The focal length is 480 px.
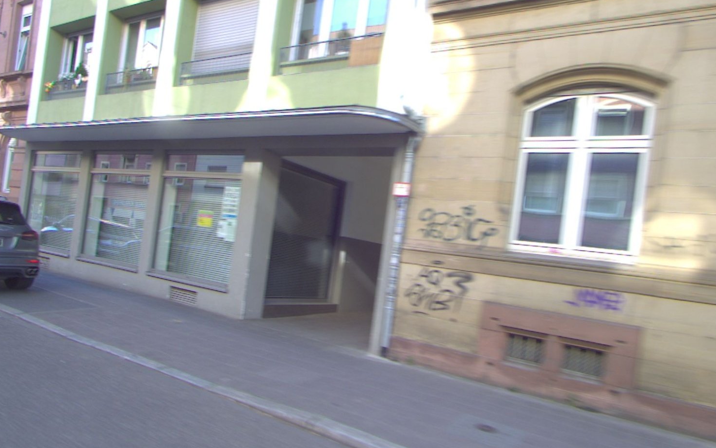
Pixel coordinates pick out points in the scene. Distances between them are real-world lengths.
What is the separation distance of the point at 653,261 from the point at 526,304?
4.97 feet

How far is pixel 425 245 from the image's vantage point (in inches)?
274

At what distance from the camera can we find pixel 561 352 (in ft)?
18.9

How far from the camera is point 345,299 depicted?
11.4 metres

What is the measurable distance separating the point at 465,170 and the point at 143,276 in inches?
293

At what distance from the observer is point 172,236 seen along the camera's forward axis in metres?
10.9

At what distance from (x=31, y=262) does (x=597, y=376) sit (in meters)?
9.34

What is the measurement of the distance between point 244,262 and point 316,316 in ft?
7.46

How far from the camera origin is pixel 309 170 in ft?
33.9

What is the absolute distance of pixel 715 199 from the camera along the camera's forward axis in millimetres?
5169

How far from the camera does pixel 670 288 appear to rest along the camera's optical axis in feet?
17.1

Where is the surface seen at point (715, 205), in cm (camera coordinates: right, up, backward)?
(393, 20, -514)

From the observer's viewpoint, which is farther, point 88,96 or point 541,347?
point 88,96

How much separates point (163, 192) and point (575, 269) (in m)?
8.56

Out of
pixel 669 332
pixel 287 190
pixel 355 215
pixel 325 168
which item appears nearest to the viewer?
pixel 669 332

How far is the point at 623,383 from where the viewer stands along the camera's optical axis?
208 inches

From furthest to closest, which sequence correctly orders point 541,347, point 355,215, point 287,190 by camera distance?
point 287,190, point 355,215, point 541,347

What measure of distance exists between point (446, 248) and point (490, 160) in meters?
1.31

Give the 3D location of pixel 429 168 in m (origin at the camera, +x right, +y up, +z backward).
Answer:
(1.06, 0.78, -7.12)

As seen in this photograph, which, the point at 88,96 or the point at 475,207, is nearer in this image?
the point at 475,207

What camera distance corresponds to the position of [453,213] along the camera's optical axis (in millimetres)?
6807

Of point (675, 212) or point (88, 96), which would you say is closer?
point (675, 212)

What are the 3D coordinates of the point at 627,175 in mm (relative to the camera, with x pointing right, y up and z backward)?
(3559, 615, -6240)
